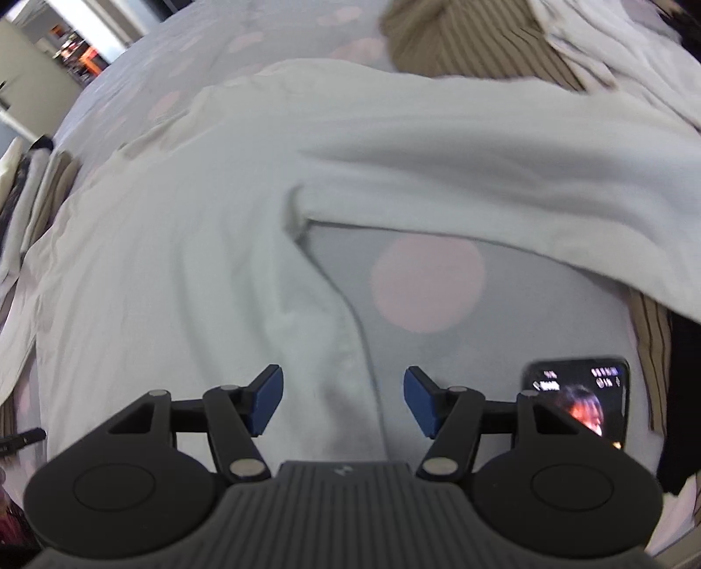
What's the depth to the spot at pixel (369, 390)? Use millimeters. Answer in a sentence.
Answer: Measured from the camera, the spot at pixel (369, 390) is 196 mm away.
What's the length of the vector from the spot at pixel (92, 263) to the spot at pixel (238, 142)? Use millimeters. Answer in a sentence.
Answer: Going straight from the spot at pixel (92, 263) to the spot at pixel (238, 142) covers 248 mm.
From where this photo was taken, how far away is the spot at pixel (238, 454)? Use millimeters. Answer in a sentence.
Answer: From where the picture was taken, the spot at pixel (238, 454) is about 61 mm away.
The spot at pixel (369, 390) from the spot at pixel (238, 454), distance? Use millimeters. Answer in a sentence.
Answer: Measured point to point, the spot at pixel (369, 390) and the spot at pixel (238, 454) are 141 mm apart.
